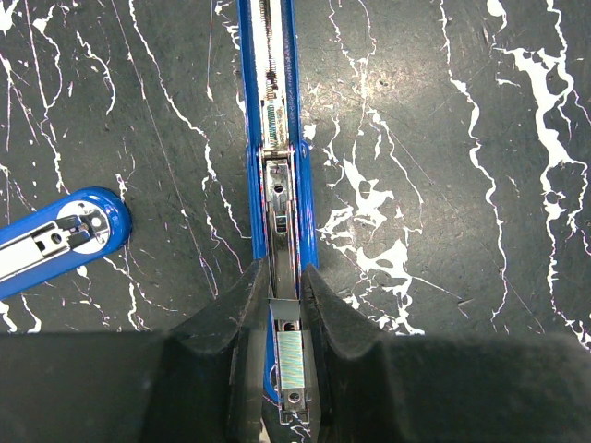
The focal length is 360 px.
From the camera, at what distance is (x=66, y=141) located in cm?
18.7

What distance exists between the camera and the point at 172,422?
37 millimetres

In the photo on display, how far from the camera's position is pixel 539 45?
0.173 metres

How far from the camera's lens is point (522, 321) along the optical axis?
0.206 meters

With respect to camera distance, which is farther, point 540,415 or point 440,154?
point 440,154

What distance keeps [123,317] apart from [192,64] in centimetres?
14.6

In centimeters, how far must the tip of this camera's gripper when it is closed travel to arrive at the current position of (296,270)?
1.7

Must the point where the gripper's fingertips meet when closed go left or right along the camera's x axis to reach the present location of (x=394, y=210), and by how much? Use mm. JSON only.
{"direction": "right", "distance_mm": 58}

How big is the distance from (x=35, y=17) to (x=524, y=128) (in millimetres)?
248

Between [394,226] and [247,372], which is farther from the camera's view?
[394,226]

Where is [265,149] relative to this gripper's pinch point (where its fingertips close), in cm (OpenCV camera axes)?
(-0.9, -5.2, 1.1)

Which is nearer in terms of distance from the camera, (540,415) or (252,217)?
(540,415)

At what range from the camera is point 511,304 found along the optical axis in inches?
8.03

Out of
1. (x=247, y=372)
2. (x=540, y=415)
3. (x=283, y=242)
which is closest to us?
(x=540, y=415)

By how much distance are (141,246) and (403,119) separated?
155 millimetres

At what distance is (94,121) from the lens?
18.5 centimetres

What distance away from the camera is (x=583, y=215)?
192 mm

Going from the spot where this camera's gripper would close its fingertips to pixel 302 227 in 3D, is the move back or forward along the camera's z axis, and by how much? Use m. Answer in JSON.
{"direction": "forward", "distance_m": 0.021}

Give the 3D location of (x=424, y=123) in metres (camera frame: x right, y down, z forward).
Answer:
(0.069, -0.051, 0.182)

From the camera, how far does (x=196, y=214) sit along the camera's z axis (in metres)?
0.195

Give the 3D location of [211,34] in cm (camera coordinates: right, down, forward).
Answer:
(-3.7, -9.2, 17.5)

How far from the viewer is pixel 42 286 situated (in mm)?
206

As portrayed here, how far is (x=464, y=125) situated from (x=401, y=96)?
3.6 cm

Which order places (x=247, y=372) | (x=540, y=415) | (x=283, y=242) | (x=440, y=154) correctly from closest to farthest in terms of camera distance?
(x=540, y=415) < (x=247, y=372) < (x=283, y=242) < (x=440, y=154)

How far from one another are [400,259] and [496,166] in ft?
0.227

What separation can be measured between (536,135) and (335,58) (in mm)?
109

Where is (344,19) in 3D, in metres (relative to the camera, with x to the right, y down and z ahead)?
(0.027, -0.098, 0.172)
